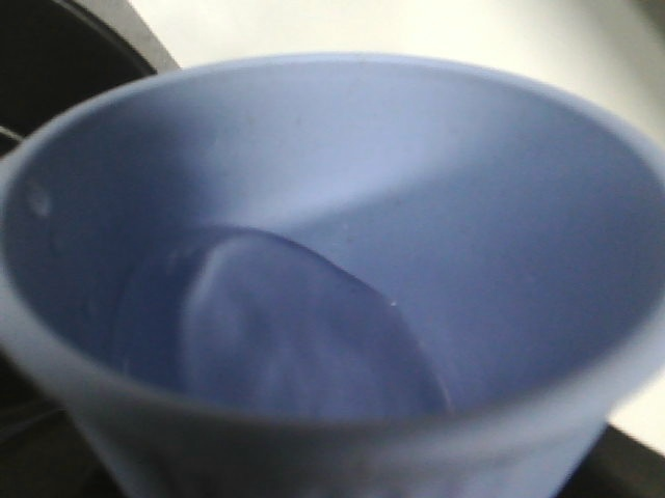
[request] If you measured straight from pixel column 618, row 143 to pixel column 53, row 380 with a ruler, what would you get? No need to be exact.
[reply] 0.14 m
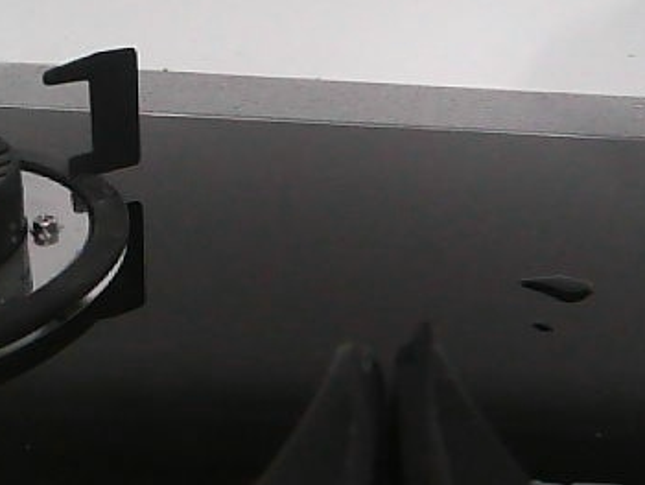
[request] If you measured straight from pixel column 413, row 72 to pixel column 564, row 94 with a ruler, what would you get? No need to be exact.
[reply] 0.10 m
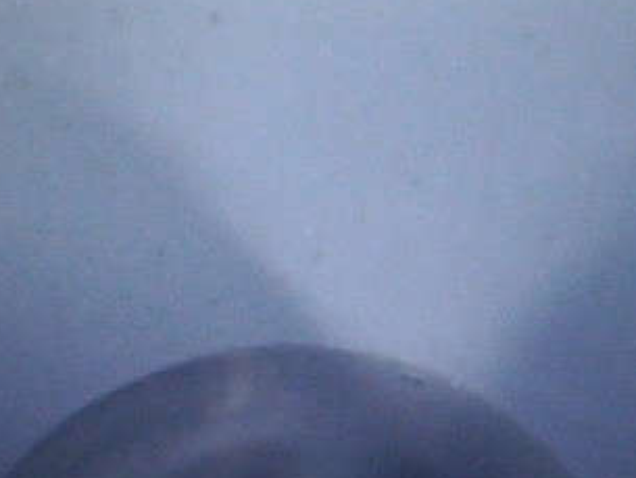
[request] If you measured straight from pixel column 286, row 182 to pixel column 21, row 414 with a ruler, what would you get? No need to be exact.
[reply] 0.04 m
